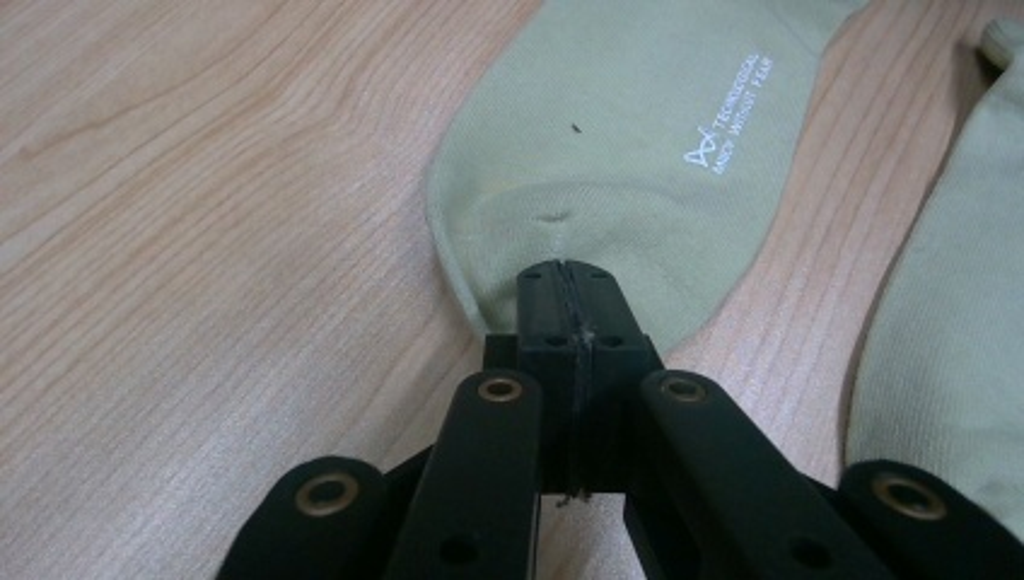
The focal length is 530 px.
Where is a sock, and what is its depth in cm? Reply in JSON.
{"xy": [609, 165], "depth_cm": 11.7}
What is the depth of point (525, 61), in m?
0.137
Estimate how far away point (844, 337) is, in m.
0.118
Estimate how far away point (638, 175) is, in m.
0.115
